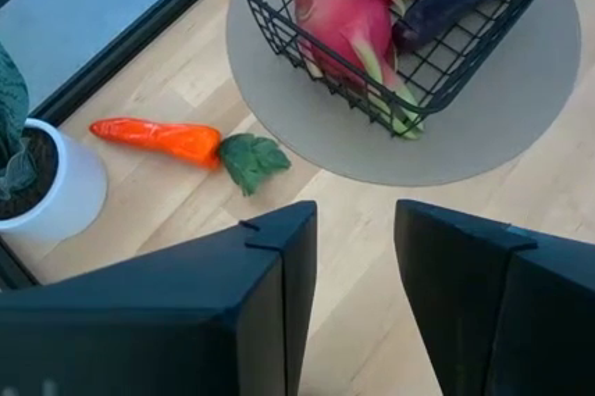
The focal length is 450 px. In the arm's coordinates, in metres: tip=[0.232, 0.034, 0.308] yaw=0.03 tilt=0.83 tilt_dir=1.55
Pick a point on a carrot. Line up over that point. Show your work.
Carrot: pixel (160, 139)
Where the gripper would land: (309, 339)
Gap right in the image ≈ -0.143 m
Gap up in the image ≈ 0.172 m
Image right, in the arm's axes = (cos(yaw), sin(yaw)) = (cos(0.03), sin(0.03)) = (1.000, 0.030)
Image up, in the arm's axes = (-sin(yaw), cos(yaw)) = (-0.030, 1.000)
Move = gap right × image right + gap up × image up = -0.143 × (1.000, 0.030) + 0.172 × (-0.030, 1.000) = (-0.148, 0.168) m
New position = tip + move = (0.232, 0.034) + (-0.148, 0.168) = (0.084, 0.202) m
Distance to move = √((-0.148)² + 0.168²) = 0.224 m
Already lined up (within 0.02 m)? 0.224 ≥ 0.02, so no
